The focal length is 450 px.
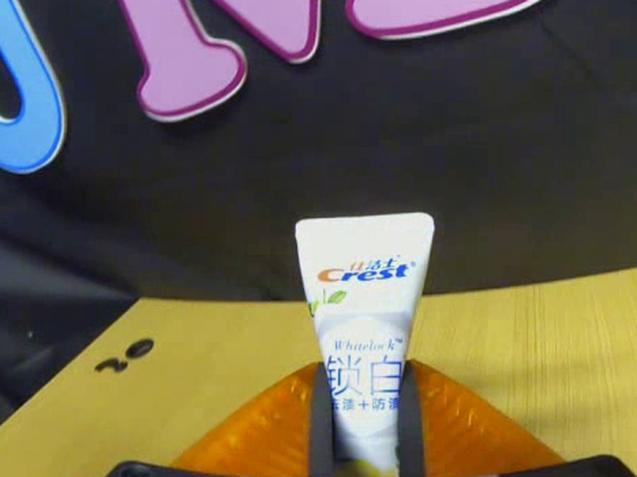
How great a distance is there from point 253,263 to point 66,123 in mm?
295

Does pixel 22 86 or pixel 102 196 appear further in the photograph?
pixel 102 196

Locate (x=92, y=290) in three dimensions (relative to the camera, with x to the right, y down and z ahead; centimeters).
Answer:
(-43.4, 13.0, 76.5)

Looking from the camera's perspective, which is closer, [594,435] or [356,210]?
[594,435]

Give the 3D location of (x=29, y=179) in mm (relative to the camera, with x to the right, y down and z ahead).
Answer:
(-424, -77, 536)

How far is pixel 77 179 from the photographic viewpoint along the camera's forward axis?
498mm

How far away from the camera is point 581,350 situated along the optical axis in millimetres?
335

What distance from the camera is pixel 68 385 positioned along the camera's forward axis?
0.616 metres

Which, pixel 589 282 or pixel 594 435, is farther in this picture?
pixel 589 282

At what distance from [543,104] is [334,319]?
0.253 m

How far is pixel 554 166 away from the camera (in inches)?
12.40

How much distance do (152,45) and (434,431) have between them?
366mm

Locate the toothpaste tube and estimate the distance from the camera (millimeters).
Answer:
(364, 308), 138 millimeters

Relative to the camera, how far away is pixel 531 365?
35.1cm

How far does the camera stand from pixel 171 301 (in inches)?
29.82

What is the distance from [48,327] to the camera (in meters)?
0.800

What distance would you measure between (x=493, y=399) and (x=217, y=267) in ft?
1.272

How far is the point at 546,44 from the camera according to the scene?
0.797 ft
